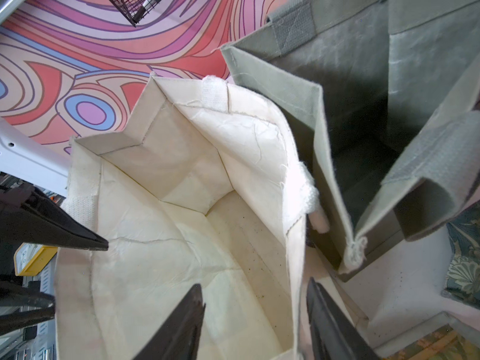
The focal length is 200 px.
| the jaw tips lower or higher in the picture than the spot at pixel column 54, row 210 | lower |
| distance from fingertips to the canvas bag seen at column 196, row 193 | 32.6 cm |
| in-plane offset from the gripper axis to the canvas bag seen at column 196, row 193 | left 12.4 cm / down 11.1 cm |
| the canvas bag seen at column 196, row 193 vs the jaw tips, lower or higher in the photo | higher |
